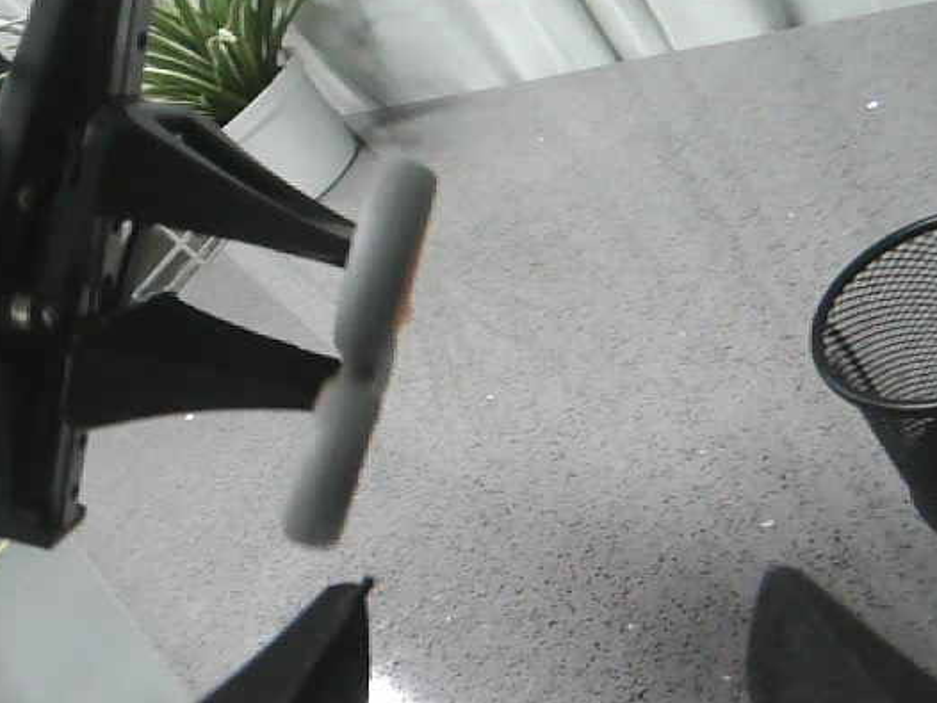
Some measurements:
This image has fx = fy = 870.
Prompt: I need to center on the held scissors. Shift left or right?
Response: Left

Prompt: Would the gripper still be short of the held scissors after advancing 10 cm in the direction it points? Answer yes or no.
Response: No

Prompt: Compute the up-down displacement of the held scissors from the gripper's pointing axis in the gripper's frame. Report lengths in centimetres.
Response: Up 2.3 cm

